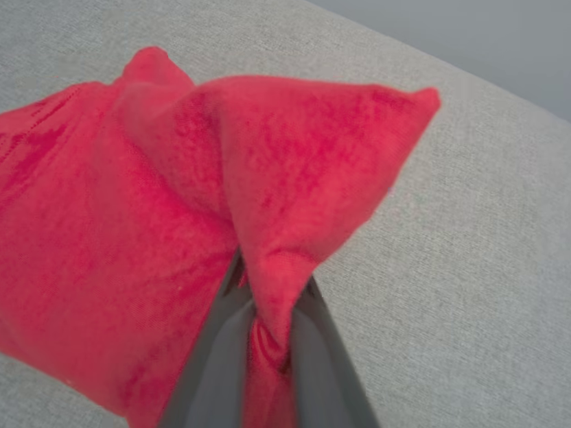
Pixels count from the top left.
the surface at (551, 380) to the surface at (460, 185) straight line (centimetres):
14.2
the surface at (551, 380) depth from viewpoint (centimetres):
23.0
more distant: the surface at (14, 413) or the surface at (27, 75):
surface at (27, 75)
